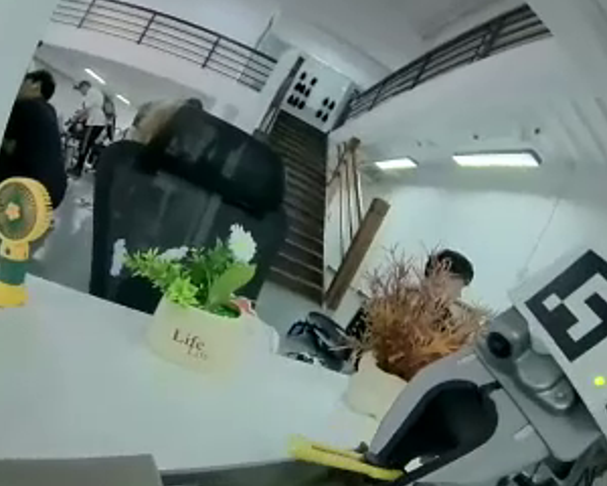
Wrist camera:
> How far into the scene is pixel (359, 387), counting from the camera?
~415 mm
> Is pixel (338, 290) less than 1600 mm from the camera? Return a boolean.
false
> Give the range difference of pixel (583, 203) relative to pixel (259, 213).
~1443 mm
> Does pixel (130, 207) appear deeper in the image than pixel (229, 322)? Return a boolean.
true
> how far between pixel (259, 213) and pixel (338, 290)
~2416 mm
